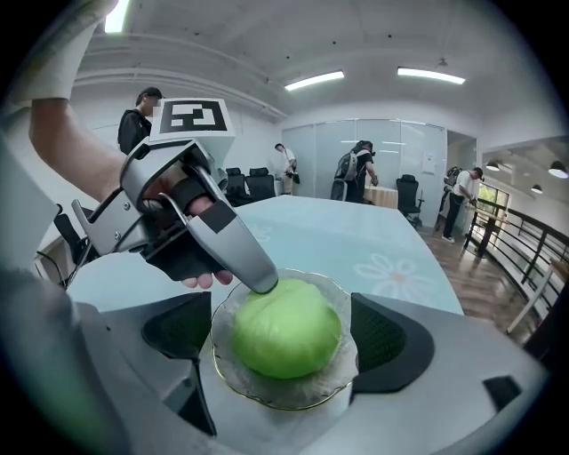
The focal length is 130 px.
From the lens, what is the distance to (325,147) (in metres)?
3.09

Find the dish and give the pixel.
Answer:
(266, 397)

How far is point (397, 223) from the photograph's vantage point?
0.43 meters

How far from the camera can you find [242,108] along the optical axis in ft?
8.62

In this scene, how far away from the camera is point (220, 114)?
0.11 meters

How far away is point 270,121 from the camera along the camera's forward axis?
11.067ft

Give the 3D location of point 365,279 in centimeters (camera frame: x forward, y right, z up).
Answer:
(19.5, 13.8, -8.9)

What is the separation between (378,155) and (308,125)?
1.97 meters

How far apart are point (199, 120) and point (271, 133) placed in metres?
4.30

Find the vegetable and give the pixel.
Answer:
(286, 338)

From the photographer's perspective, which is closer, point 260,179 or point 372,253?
point 372,253

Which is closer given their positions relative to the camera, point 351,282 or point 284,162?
point 351,282

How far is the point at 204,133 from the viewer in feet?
0.32

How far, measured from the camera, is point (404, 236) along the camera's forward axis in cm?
32.5

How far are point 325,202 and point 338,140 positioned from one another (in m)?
3.10

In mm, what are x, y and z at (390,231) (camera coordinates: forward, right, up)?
(365, 347, -16)

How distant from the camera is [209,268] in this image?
4.83 inches

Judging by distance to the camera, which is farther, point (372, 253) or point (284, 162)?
point (284, 162)

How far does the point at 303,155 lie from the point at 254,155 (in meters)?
1.34
